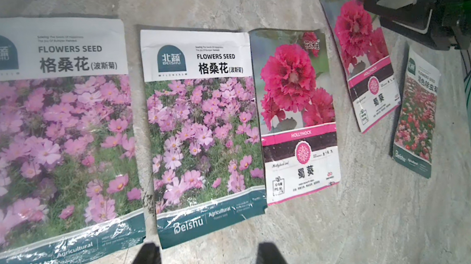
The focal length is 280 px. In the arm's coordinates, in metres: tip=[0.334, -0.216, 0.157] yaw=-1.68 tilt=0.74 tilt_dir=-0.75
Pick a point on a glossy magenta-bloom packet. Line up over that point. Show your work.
Glossy magenta-bloom packet: pixel (296, 118)
Going straight down, the gripper lands at: (122, 179)
Offset right in the picture ≈ 0.187 m
Offset up in the picture ≈ 0.046 m
Picture right, in the arm's axes = (cos(yaw), sin(yaw)) = (cos(-1.68), sin(-1.68)) = (-0.109, -0.994)
Picture up, in the arm's axes = (-sin(yaw), cos(yaw)) = (0.994, -0.109)
Move = offset right × picture right + offset up × picture up = 0.187 × (-0.109, -0.994) + 0.046 × (0.994, -0.109) = (0.025, -0.191) m
Target = tip + move = (0.334, -0.216) + (0.025, -0.191) = (0.359, -0.407) m
Distance to move = √(0.025² + (-0.191)²) = 0.193 m
Lined up before moving (within 0.02 m)? 0.193 ≥ 0.02, so no
